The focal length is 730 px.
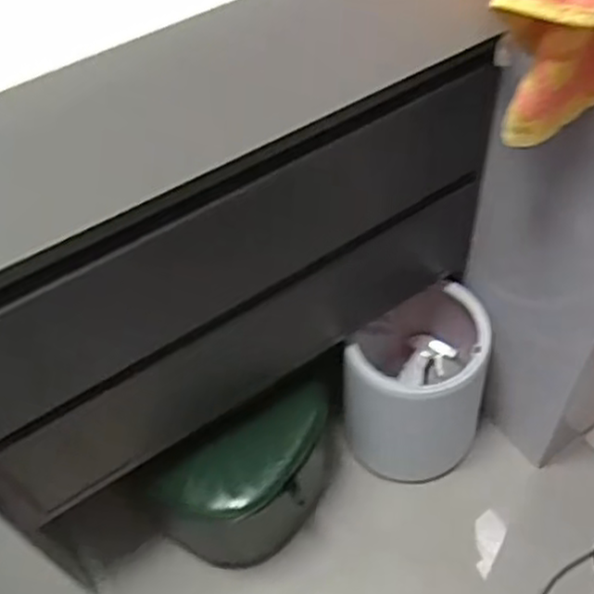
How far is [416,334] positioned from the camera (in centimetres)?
125.7

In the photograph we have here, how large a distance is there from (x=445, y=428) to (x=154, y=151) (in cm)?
79.1

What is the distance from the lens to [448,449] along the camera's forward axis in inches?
48.87

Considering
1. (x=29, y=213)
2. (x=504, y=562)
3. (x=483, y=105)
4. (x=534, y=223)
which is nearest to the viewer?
(x=29, y=213)

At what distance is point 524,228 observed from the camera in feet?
3.20

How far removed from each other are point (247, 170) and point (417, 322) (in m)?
0.60

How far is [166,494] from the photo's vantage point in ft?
3.44

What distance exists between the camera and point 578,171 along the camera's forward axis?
2.841 ft

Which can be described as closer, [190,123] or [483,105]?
[190,123]

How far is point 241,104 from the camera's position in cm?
66.8

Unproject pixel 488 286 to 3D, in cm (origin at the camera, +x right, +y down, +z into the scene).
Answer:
(29.0, -1.4, 107.4)

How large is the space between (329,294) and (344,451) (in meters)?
0.30

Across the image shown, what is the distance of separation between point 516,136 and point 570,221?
24.1cm

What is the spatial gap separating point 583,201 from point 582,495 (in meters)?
0.58

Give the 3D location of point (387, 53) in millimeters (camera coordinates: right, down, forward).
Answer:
(90, -231, 712)

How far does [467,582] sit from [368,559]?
17.7 centimetres

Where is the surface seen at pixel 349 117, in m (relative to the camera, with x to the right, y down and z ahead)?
(0.057, -0.181, 0.758)

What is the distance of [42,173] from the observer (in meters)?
0.60

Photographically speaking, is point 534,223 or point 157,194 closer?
point 157,194

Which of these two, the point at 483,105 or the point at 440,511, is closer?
the point at 483,105

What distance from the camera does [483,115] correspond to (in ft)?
2.80

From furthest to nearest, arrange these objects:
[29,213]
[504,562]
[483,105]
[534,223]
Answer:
[504,562]
[534,223]
[483,105]
[29,213]

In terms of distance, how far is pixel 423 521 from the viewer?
4.028 ft
